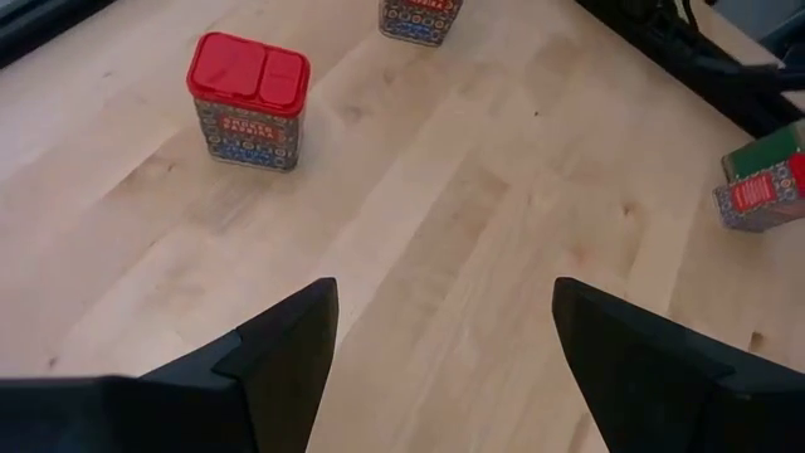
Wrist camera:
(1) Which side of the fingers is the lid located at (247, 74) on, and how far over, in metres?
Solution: Relative to the jaws, the side-to-side position of the lid located at (247, 74) is 0.104 meters to the left.
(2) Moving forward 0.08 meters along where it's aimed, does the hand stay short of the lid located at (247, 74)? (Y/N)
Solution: Y
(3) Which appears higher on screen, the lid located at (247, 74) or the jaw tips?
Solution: In the picture, the lid located at (247, 74) appears higher than the jaw tips.
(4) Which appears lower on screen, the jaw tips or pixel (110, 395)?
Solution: In the photo, pixel (110, 395) appears lower than the jaw tips.
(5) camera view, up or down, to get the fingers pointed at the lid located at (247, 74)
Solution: To face the lid located at (247, 74) head-on, the arm should shift in its camera frame up.
